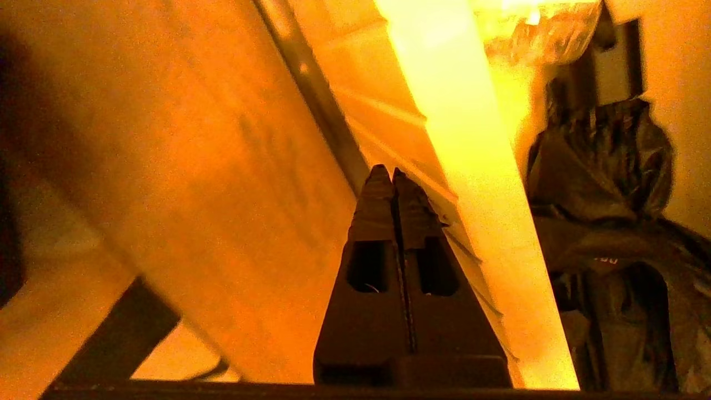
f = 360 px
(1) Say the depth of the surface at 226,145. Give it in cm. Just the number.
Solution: 47.1
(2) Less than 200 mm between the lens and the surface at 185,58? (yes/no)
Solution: no
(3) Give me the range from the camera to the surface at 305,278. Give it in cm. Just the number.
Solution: 56.7
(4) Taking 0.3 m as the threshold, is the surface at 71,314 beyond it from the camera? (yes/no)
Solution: yes
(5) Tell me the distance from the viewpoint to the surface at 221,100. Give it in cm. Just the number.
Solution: 45.2
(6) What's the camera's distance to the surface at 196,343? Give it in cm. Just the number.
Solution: 55.2
